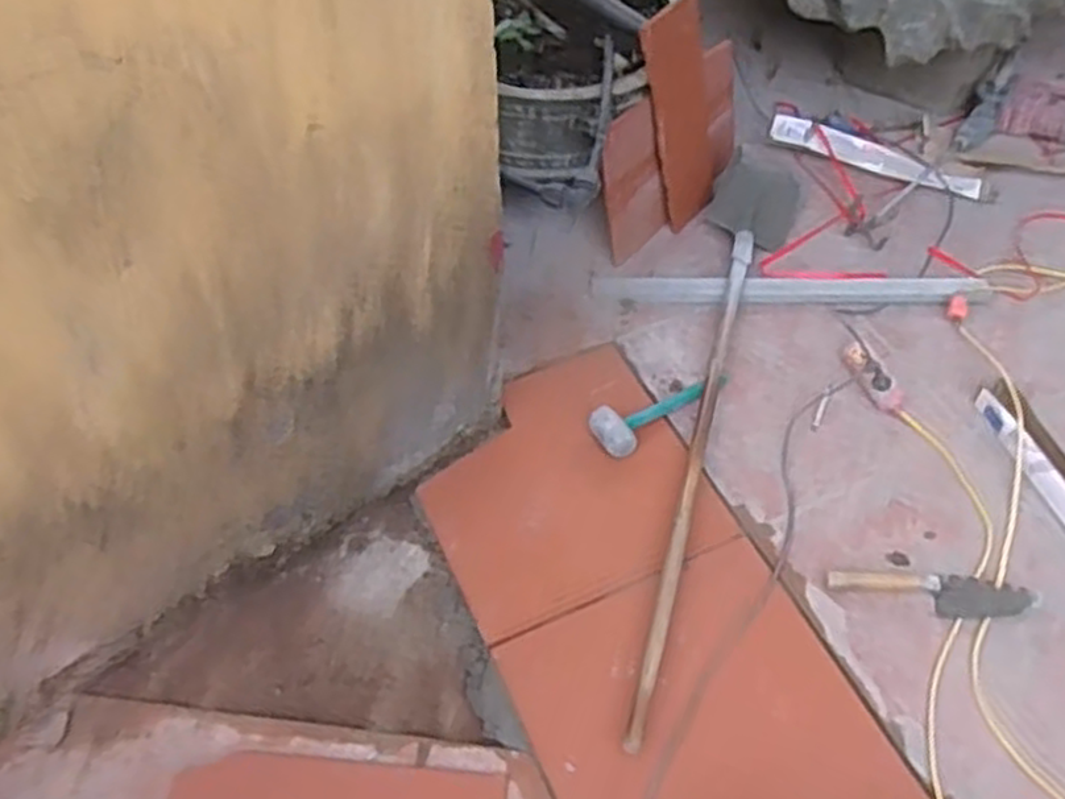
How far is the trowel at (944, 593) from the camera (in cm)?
151.5
